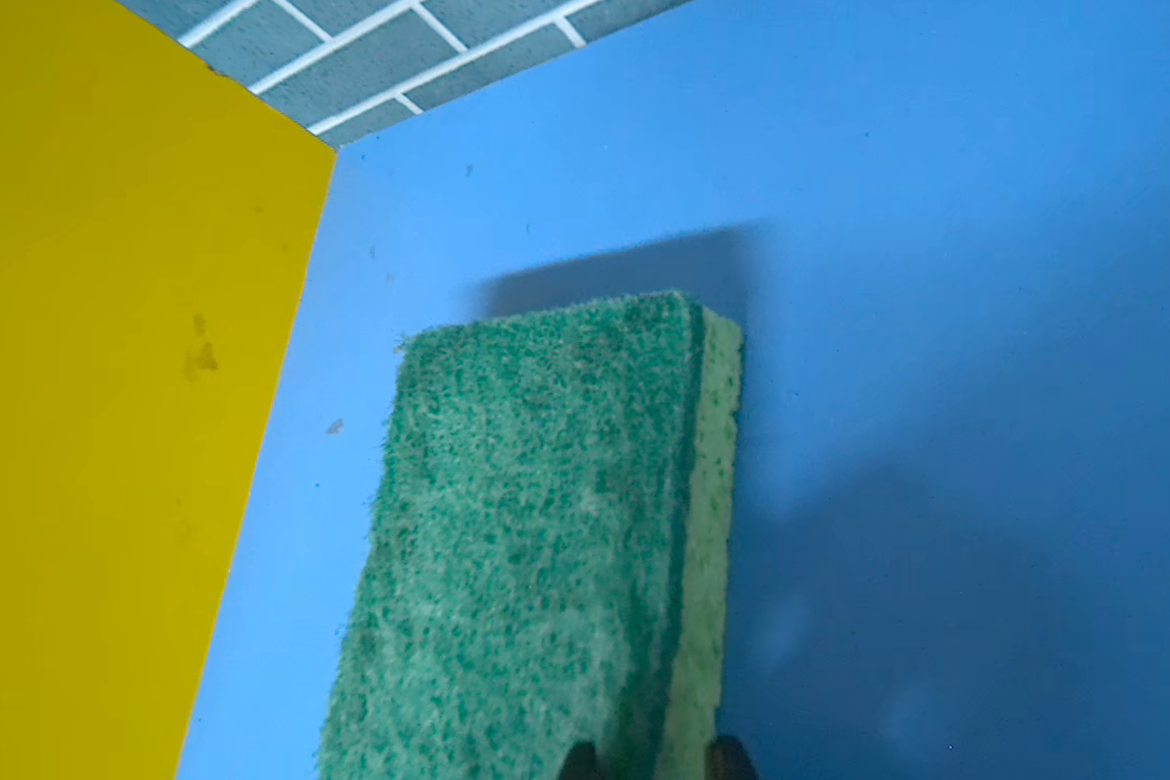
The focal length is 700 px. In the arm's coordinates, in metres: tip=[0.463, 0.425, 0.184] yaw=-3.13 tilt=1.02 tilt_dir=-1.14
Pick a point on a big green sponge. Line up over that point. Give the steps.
Big green sponge: at (533, 636)
Spot straight below the gripper: (636, 776)
Offset right in the image ~ -0.018 m
Offset up in the image ~ 0.017 m
Image right, in the arm's axes = (cos(yaw), sin(yaw)) = (cos(-3.13), sin(-3.13)) = (-1.000, -0.012)
Image up, in the arm's axes = (-sin(yaw), cos(yaw)) = (0.012, -1.000)
Move = offset right * image right + offset up * image up = -0.018 * (-1.000, -0.012) + 0.017 * (0.012, -1.000) = (0.018, -0.017) m
Goal = tip + move = (0.463, 0.425) + (0.018, -0.017) = (0.481, 0.408) m
Distance to move = sqrt(0.018**2 + (-0.017)**2) = 0.025 m
Lined up before moving (within 0.02 m)? 0.025 >= 0.02, so no
